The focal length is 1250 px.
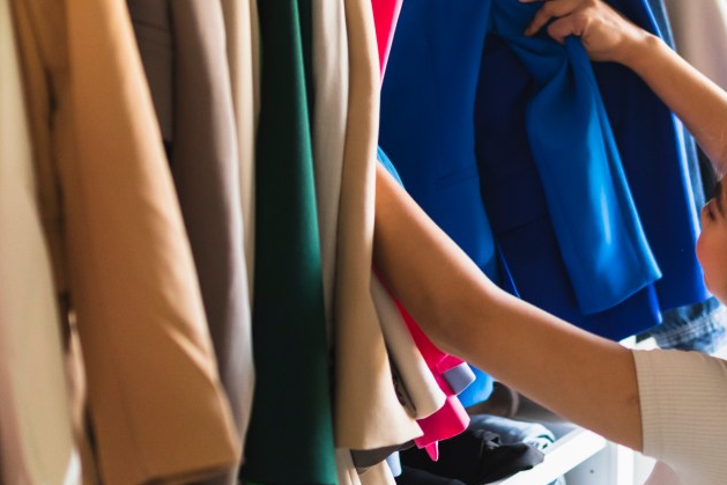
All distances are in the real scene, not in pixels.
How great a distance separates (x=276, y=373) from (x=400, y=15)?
0.55 metres

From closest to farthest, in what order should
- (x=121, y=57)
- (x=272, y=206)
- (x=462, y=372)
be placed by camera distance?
(x=121, y=57), (x=272, y=206), (x=462, y=372)

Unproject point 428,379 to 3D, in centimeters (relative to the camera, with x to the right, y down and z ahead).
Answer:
(6, 13, 122)

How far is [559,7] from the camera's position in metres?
1.49

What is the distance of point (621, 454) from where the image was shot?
6.03 feet

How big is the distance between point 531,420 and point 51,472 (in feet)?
3.67

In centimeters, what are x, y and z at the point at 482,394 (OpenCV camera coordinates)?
(14, 18, 148)

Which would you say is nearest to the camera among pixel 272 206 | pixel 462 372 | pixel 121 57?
pixel 121 57

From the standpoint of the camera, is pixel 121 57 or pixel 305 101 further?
pixel 305 101

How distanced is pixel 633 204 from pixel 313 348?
617mm

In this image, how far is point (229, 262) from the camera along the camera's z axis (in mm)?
956

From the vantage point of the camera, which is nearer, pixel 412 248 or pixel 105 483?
pixel 105 483

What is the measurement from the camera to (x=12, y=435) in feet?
2.81

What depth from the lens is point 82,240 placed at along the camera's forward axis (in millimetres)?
864

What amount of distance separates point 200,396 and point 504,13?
2.71 feet

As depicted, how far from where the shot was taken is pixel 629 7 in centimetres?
154

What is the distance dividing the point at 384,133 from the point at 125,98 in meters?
0.67

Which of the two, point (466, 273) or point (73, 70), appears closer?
point (73, 70)

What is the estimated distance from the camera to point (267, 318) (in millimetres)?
1091

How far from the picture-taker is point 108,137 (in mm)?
837

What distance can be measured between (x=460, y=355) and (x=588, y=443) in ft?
1.76

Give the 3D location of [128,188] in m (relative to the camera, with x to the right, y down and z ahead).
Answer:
(-0.15, -0.04, 0.84)

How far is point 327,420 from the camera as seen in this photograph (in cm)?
111
